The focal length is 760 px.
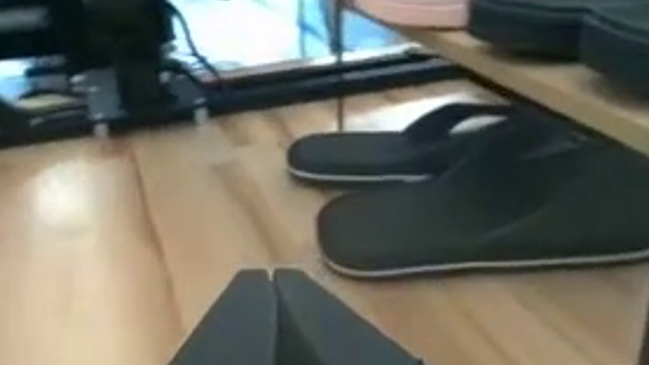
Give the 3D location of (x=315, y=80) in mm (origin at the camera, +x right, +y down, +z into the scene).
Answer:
(-14, -115, 863)

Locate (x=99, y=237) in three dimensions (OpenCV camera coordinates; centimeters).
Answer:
(-17.3, 4.3, 56.7)

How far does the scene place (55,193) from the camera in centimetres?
64.9

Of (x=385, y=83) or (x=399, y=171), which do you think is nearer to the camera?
(x=399, y=171)

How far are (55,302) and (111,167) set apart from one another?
23.3 centimetres

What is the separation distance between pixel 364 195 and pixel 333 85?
32.7 cm

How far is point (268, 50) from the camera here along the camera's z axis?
0.97 metres

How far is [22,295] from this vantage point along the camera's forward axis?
49.4cm

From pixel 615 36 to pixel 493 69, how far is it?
96 millimetres

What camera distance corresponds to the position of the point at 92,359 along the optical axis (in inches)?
16.88

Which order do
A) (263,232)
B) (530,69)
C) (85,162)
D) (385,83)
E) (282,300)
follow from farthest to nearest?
(385,83) → (85,162) → (263,232) → (530,69) → (282,300)

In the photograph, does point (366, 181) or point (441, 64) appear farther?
point (441, 64)

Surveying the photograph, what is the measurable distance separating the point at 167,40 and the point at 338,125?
0.658 feet

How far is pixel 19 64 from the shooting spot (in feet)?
3.57

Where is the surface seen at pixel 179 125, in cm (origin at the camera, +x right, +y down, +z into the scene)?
(-15.7, -6.1, 79.9)

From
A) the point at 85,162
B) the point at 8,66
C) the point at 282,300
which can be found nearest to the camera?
the point at 282,300

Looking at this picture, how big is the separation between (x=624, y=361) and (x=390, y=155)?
10.24 inches

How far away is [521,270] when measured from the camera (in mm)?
512

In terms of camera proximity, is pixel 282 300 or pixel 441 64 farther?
pixel 441 64

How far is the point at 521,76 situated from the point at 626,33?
0.07m

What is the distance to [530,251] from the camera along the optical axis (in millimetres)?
499

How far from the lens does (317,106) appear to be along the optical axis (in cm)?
83.6

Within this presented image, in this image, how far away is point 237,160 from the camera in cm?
70.2
